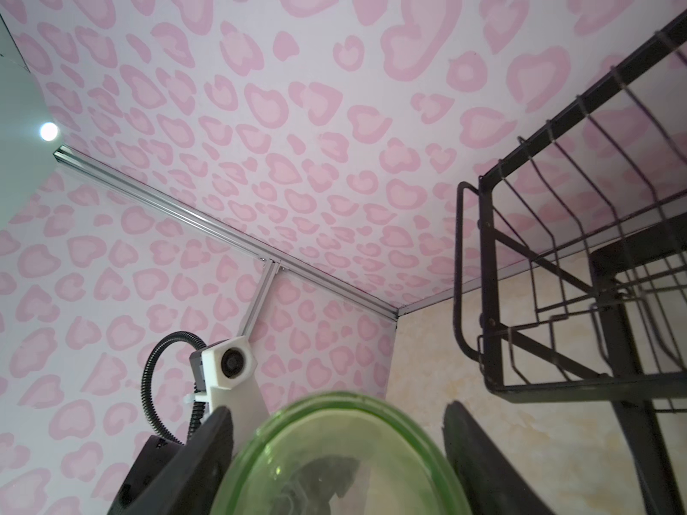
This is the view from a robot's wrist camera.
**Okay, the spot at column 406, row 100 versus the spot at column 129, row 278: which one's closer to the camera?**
spot at column 406, row 100

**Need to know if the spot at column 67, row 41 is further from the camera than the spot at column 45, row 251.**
nope

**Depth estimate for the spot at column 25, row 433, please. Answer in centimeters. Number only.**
51.2

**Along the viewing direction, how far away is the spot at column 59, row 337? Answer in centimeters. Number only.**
57.4

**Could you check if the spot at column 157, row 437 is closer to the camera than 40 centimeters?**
yep

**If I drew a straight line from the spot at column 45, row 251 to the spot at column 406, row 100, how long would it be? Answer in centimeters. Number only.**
79.0

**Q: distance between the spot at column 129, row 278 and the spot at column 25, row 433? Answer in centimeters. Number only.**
31.1

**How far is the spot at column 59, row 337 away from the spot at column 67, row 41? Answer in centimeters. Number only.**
51.7

